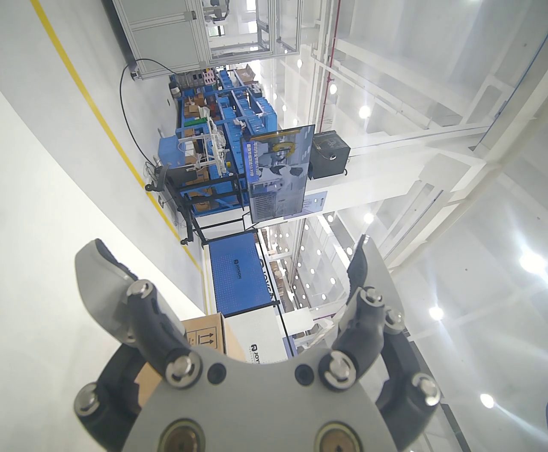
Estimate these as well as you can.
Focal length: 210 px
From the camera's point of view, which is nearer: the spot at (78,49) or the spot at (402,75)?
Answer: spot at (78,49)
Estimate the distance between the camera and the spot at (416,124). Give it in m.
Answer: 3.91
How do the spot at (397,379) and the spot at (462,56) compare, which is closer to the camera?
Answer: spot at (397,379)
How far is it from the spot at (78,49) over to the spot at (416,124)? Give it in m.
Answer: 5.18
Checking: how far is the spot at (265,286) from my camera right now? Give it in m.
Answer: 3.37
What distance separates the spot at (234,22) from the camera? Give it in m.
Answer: 3.05
